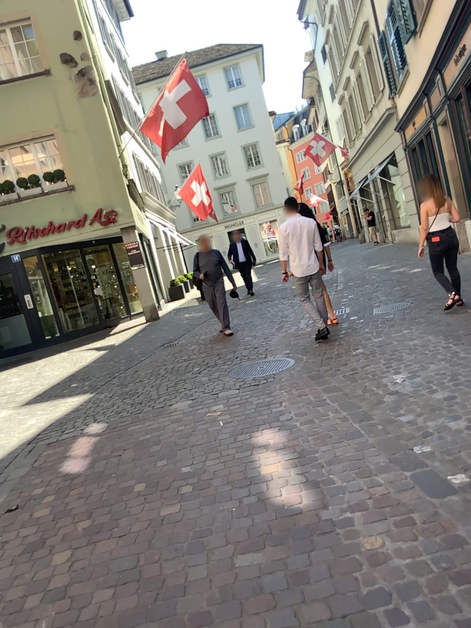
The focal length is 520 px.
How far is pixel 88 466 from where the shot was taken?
3881mm

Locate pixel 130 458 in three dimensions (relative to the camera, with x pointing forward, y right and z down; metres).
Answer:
(3.81, -0.78, 1.07)

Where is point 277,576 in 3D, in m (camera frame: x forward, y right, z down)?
(2.09, 0.16, 1.06)

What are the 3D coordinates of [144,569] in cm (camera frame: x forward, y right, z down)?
(235, -41, 116)

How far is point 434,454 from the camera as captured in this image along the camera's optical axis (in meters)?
2.83

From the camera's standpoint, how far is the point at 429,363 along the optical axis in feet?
14.4

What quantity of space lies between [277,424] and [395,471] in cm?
121

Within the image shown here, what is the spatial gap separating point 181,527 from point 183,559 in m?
0.29

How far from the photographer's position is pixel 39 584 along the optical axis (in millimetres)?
2447

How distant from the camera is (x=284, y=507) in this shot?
261cm

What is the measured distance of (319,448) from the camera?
323 centimetres

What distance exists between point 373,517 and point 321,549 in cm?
31

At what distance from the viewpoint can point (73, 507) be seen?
10.5 feet

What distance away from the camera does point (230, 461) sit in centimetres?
334

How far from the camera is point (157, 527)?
270cm
